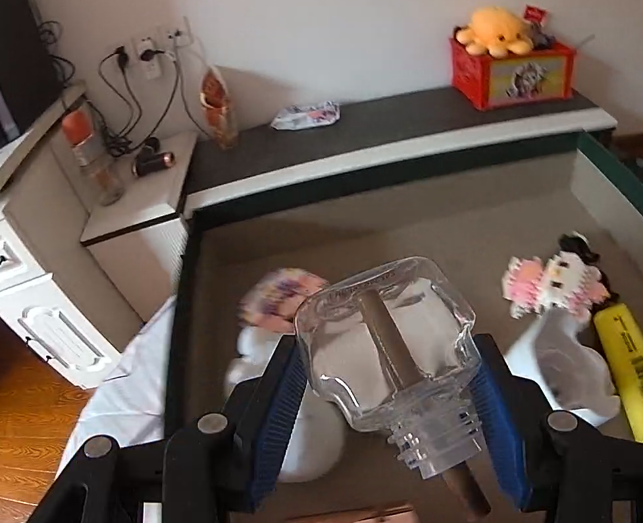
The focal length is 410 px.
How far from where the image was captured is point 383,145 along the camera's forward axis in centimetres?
95.2

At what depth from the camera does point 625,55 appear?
1.070m

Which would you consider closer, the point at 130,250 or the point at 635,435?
the point at 635,435

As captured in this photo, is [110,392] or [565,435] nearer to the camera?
[565,435]

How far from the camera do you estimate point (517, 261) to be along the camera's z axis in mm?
218

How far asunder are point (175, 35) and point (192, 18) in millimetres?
69

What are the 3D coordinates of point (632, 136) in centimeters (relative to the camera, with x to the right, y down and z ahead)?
(135.3, -54.7, 133.9)

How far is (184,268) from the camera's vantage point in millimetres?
224

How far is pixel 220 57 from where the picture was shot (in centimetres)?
102.7

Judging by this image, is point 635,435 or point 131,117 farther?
point 131,117

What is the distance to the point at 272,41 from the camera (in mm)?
1014

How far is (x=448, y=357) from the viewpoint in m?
0.112

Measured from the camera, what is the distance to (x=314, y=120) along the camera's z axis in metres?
1.080

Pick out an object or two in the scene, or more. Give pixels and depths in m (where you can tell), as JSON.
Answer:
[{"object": "clear glass bottle", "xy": [386, 327]}, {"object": "dark-rimmed box", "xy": [623, 189], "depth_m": 0.206}]

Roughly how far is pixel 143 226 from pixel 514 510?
95.0 centimetres

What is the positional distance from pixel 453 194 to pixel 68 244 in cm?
94.7

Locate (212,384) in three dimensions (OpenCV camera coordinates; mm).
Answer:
(-61, 66, 209)

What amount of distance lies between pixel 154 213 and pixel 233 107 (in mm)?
434
